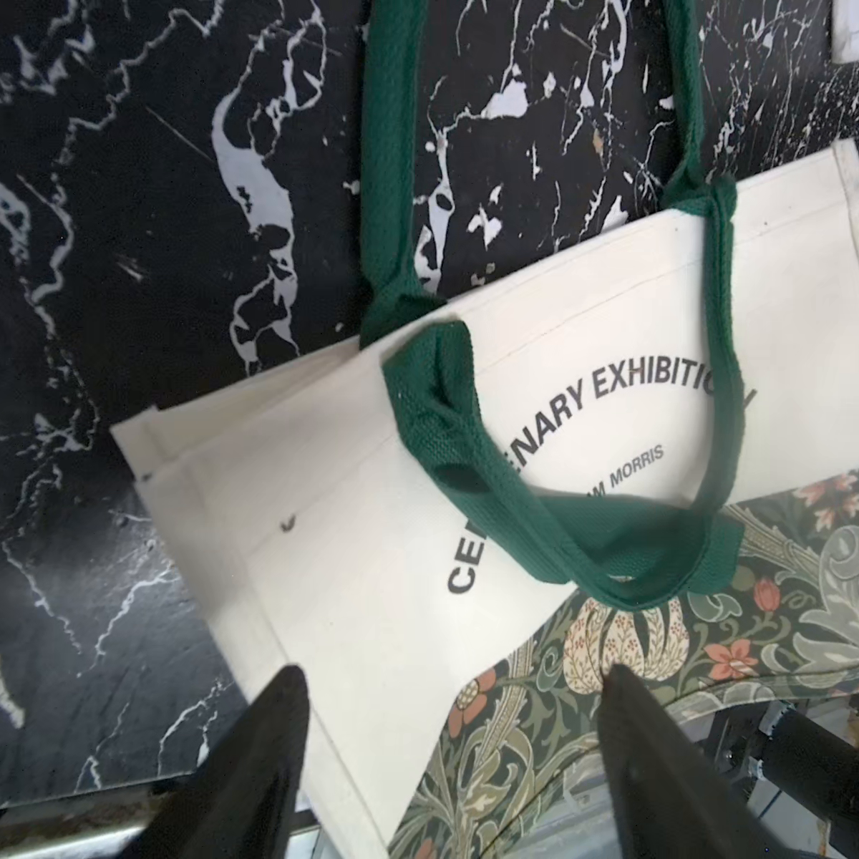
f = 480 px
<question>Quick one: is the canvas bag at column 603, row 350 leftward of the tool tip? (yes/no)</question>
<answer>no</answer>
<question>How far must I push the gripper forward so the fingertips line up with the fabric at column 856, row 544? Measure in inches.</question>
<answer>6.0 inches</answer>
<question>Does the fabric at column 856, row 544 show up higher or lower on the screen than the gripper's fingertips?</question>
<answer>higher</answer>
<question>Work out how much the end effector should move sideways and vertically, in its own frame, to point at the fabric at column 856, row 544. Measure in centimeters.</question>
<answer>22.9 centimeters right, 9.6 centimeters down</answer>
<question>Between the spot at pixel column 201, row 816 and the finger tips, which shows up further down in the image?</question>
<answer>the spot at pixel column 201, row 816</answer>
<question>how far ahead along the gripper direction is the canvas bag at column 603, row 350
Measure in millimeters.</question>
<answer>146 millimeters</answer>
